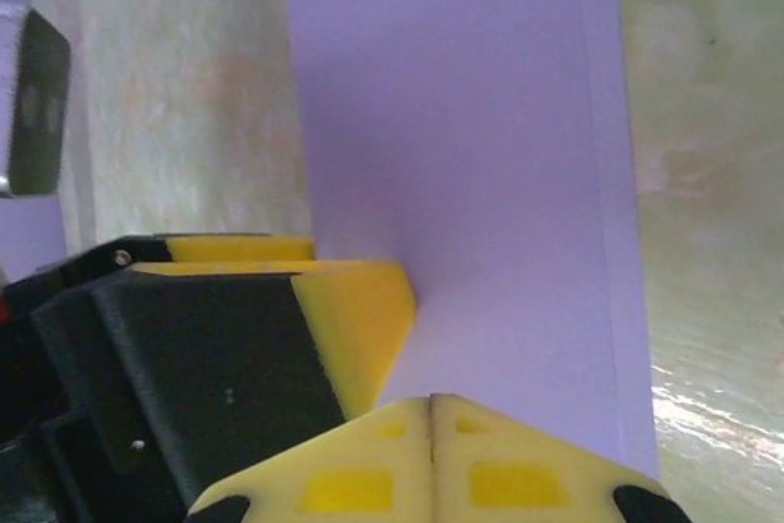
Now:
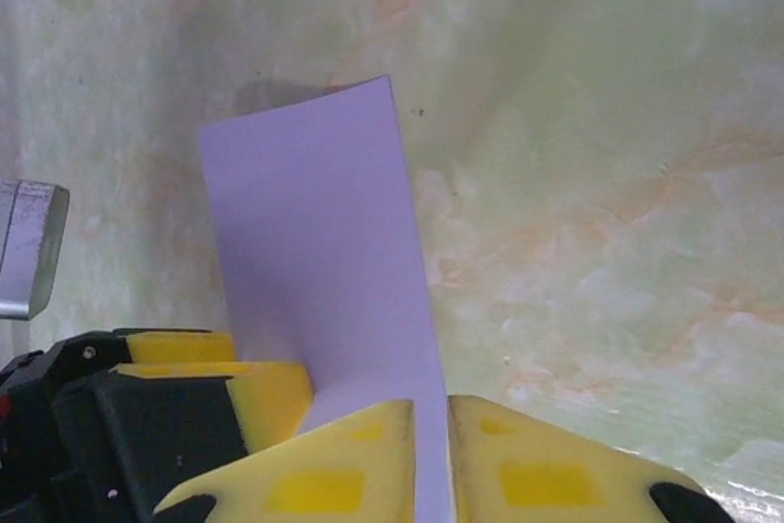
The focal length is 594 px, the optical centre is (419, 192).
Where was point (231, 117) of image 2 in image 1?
out of view
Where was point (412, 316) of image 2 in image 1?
[604, 239]
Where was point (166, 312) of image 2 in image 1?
[239, 218]
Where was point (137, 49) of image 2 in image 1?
out of view
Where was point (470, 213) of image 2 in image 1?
[741, 74]
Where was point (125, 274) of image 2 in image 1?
[192, 172]
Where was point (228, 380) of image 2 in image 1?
moved
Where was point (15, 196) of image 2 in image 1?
moved
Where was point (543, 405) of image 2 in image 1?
out of view
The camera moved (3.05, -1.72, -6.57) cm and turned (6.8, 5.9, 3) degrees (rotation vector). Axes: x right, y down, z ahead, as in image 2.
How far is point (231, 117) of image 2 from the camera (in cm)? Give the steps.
In image 1: out of view, so can't triangulate
Depth by eye ≈ 26.0 cm
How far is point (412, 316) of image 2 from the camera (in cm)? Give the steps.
In image 1: (604, 239)
Lens distortion: small
With the camera's turn undone = (604, 239) rotated by (-6.8, -5.9, -3) degrees = (545, 301)
Shift in x = 545 − 412 = 133 px
Pixels from centre = 545 − 419 = 126 px
Depth = (focal length × move right − pixels from centre × move ahead) ÷ shift = (594 × 3.05 − 126 × (-6.57)) ÷ 133 = (1811.7 − (-827.82)) ÷ 133 = 2639.52 ÷ 133 = 19.8 cm
